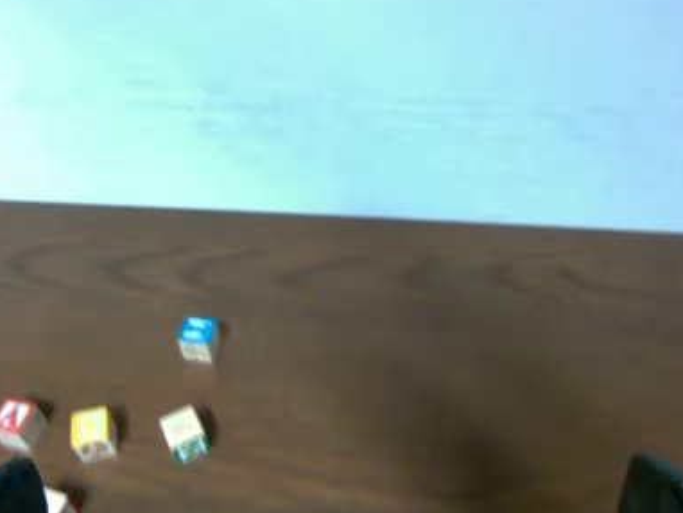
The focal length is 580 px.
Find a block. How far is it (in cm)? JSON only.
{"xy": [94, 422], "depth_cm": 49.1}
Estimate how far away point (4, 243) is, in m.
0.688
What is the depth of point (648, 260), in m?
0.636
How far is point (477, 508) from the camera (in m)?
0.466
